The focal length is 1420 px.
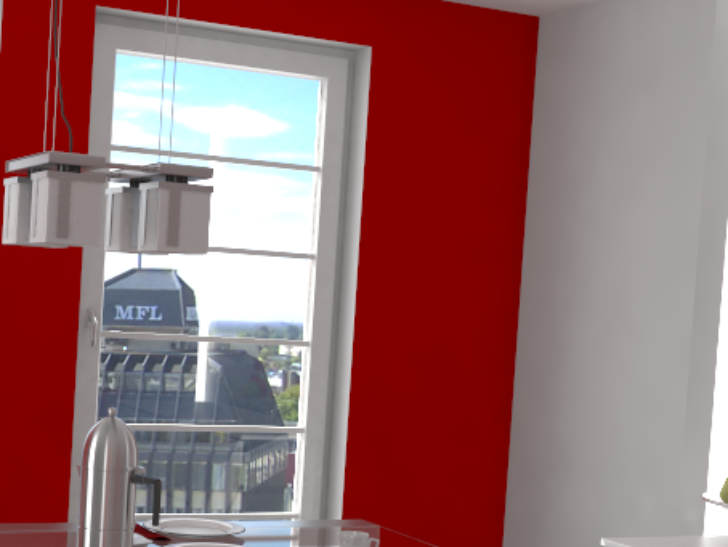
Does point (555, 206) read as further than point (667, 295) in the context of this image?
Yes

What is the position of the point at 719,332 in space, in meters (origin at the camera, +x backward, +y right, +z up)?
(-4.70, 1.15, -0.20)

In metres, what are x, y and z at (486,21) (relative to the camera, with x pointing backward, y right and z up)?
(-5.26, 0.44, 0.91)

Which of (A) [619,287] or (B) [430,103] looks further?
(B) [430,103]

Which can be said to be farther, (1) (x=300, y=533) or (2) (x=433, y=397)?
(2) (x=433, y=397)

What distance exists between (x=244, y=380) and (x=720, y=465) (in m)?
1.62

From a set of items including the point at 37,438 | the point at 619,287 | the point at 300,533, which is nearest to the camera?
the point at 300,533

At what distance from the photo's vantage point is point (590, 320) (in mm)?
4956

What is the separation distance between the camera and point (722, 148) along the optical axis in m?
4.54

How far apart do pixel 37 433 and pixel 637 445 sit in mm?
1950

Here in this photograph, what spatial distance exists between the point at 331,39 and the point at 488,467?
1663 millimetres

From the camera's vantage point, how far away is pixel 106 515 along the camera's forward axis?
2530 millimetres

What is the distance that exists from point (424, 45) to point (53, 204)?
9.56 feet

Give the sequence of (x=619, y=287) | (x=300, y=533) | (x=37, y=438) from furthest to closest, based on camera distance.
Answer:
1. (x=619, y=287)
2. (x=37, y=438)
3. (x=300, y=533)

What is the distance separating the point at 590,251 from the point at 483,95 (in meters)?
0.72

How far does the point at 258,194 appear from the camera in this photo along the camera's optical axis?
4.98m

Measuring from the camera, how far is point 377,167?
16.6 feet

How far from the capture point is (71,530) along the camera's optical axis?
2.89 meters

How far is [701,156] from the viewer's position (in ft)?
14.9

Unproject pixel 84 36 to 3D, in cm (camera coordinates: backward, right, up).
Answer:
(-455, -89, 75)

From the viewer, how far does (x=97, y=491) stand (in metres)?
2.53

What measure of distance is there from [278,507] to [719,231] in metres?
1.78

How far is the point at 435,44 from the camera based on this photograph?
5.16 metres
